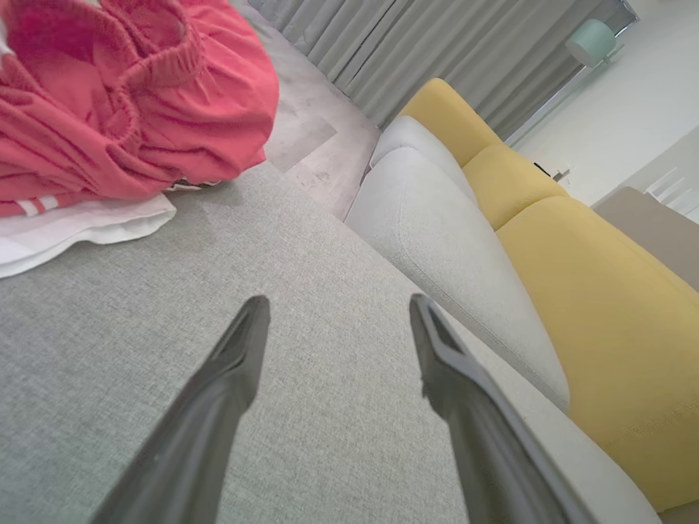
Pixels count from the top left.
What is the distance between the camera and the spot at (667, 495)?
73.3 centimetres
Please tell me the depth of the spot at (125, 37) as seen from the camera.
16.9 centimetres
How far from the camera would you say the spot at (50, 444) is?
11.7 centimetres
The spot at (517, 71) and the spot at (638, 162): which is further from the camera?
the spot at (517, 71)
Depth to the spot at (36, 54), please.
16.4 centimetres
Tell me if the spot at (685, 64) is nearer to the camera than 500 centimetres. Return a boolean.
true
